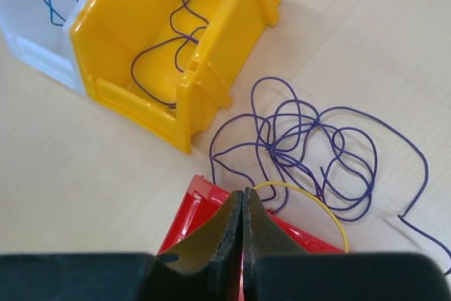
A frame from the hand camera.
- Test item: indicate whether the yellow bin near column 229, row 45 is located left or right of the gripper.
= left
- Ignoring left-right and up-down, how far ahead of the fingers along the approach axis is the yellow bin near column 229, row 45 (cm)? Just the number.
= 14.3
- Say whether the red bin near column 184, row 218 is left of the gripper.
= yes
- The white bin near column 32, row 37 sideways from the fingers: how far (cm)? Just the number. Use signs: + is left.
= 22.2
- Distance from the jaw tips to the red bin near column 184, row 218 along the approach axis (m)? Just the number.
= 0.034
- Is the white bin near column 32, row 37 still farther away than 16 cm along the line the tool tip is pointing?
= yes
